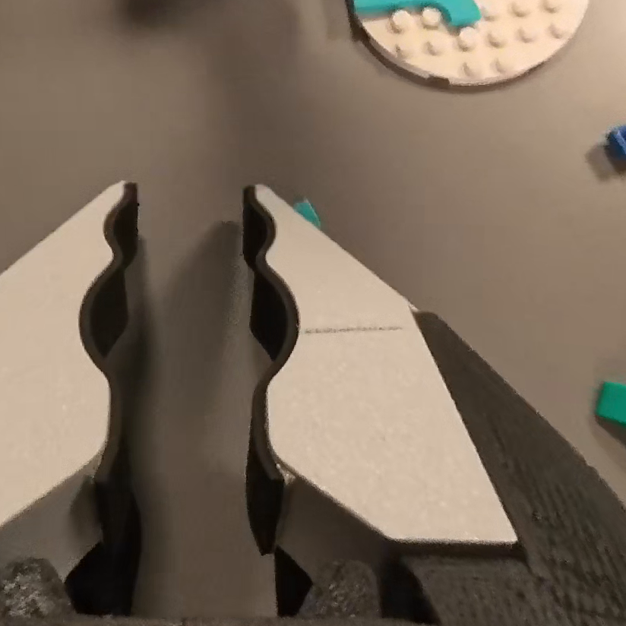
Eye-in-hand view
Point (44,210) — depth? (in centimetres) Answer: 15.2 cm.
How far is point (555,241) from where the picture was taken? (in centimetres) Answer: 16.4 cm.
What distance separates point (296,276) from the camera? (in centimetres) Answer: 10.4 cm.
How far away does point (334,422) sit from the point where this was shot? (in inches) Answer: 3.2 in.
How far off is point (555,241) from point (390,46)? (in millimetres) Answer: 65 mm.
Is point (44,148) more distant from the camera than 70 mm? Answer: Yes.
